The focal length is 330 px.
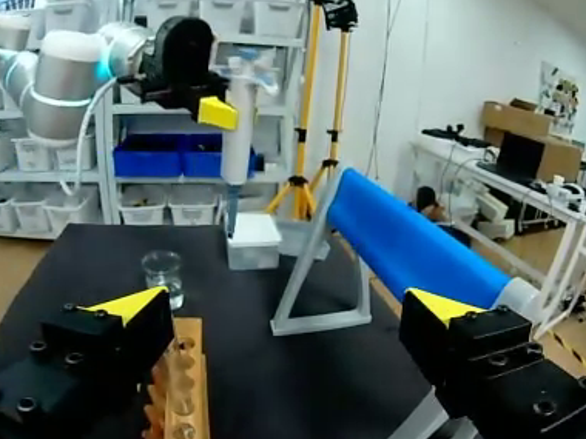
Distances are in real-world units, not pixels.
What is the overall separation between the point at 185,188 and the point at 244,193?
452mm

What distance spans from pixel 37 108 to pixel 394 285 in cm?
49.7

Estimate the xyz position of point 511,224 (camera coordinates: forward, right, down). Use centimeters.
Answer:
(251.1, 200.0, 10.4)

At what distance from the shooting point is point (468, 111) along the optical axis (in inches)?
109.32

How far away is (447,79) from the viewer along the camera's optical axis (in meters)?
2.59

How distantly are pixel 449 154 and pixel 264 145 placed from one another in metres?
1.37

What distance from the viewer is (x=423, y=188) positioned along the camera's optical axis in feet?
5.96

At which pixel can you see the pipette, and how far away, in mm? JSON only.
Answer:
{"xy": [236, 127], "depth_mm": 304}

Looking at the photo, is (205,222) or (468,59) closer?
(205,222)

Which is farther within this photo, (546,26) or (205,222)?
(546,26)

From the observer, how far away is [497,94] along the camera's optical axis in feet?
9.18

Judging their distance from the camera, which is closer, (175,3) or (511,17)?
(175,3)

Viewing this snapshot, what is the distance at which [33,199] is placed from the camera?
1.74 meters

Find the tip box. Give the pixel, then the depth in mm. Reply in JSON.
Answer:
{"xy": [252, 242], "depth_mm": 626}

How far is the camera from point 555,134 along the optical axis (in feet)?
10.67

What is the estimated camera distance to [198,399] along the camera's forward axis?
0.895 feet

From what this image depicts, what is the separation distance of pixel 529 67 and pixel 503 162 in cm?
220.2

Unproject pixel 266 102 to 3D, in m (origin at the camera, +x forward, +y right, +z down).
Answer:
(1.842, -0.161, -0.694)

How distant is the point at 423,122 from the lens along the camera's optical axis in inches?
106.24
